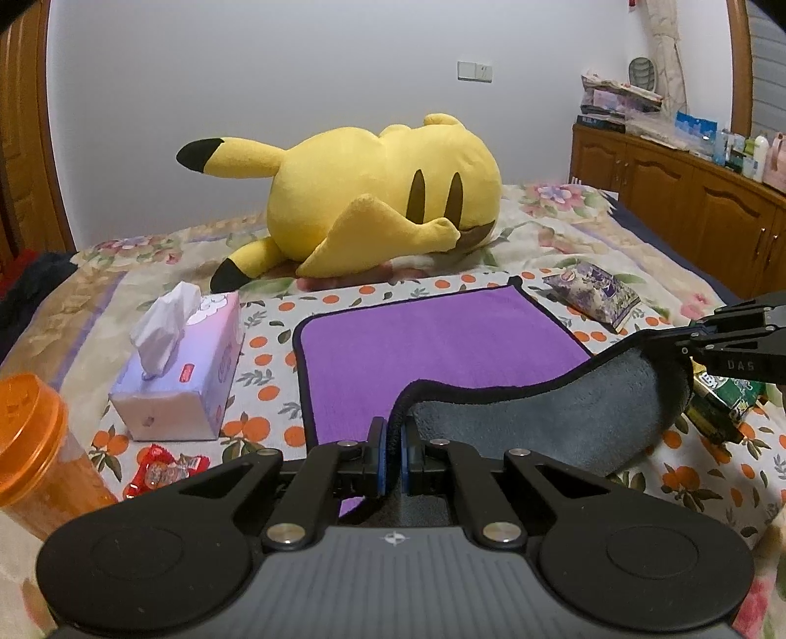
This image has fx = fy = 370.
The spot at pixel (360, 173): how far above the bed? 6 inches
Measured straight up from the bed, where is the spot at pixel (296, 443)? 0 inches
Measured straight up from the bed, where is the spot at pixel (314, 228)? 3 inches
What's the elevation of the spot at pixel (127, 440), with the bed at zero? 0 inches
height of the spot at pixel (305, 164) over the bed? 6 inches
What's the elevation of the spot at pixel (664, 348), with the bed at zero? 4 inches
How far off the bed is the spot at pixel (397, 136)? 7 inches
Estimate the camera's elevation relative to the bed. 9 inches
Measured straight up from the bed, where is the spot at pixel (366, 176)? 5 inches
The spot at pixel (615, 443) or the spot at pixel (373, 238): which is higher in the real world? the spot at pixel (373, 238)
